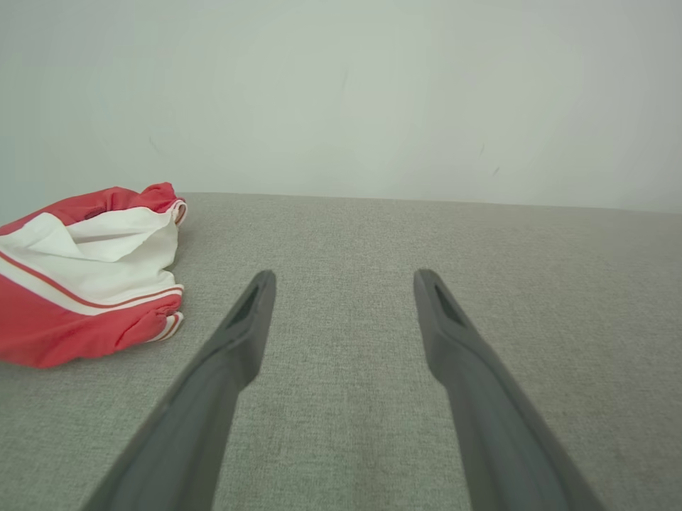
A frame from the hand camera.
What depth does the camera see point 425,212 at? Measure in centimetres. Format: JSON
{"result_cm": 40.8}
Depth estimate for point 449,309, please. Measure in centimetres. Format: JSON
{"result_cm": 9.3}
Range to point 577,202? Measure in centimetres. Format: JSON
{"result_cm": 62.7}
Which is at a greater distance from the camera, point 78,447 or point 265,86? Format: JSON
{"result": "point 265,86"}
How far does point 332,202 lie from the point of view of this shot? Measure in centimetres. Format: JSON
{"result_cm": 43.2}
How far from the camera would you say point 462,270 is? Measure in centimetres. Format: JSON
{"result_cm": 29.9}
